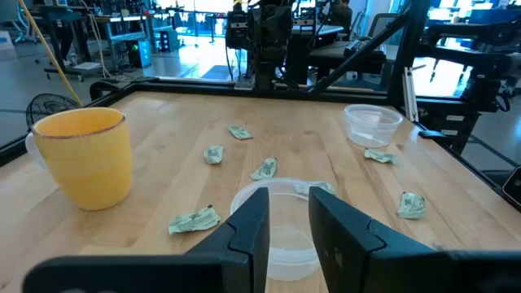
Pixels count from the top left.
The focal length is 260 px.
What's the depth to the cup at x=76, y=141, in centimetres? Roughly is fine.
25

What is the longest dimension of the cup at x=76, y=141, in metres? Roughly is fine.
0.12

